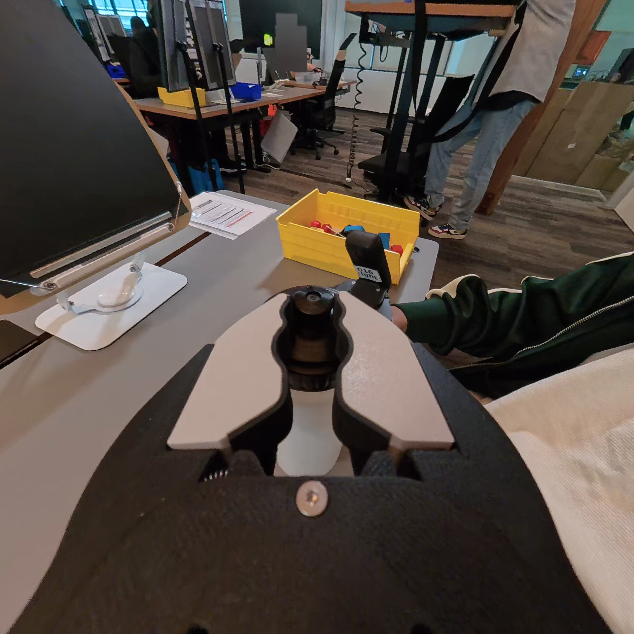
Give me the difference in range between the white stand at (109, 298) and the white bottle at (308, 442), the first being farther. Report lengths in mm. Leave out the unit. 154
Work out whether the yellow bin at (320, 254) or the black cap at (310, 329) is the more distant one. yellow bin
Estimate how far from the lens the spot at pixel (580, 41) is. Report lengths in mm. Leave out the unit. 1765
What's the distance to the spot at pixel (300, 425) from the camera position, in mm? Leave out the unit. 373
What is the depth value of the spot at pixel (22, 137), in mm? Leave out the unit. 323
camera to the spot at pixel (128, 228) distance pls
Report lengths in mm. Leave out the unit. 415
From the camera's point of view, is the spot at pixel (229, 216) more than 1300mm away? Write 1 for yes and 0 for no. 0
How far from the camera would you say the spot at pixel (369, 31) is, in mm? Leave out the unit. 1517
